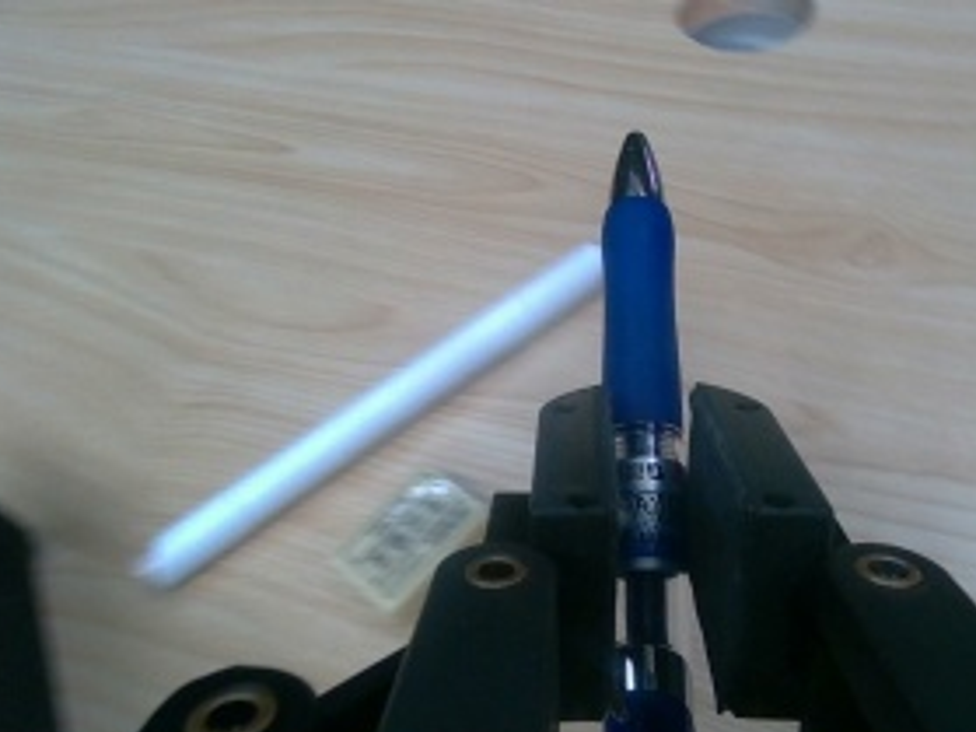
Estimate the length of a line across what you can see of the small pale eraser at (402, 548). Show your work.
Real size ≈ 3.2 cm
Opposite edges: (362, 590), (463, 488)
Apparent size = √((463 − 362)² + (590 − 488)²) = 144 px
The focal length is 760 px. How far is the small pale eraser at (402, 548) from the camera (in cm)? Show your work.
Depth = focal length × real size ÷ apparent size = 760 × 3.2 ÷ 144 = 16.9 cm
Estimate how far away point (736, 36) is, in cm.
27.6
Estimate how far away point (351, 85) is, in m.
0.289
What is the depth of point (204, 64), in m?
0.312
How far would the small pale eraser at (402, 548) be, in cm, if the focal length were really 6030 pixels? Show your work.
Depth = focal length × real size ÷ apparent size = 6030 × 3.2 ÷ 144 = 134.0 cm
